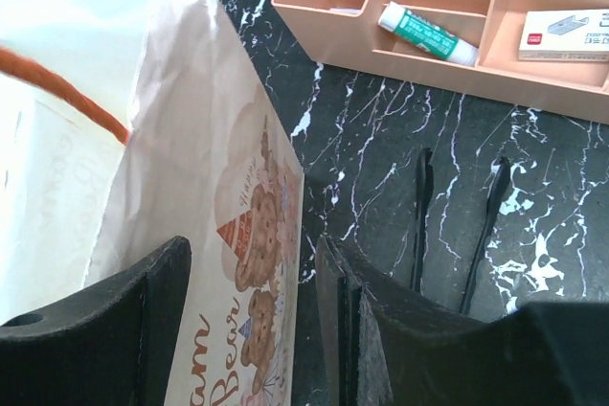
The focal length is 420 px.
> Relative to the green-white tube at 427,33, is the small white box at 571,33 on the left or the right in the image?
right
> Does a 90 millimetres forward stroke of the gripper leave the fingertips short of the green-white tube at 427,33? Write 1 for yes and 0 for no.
1
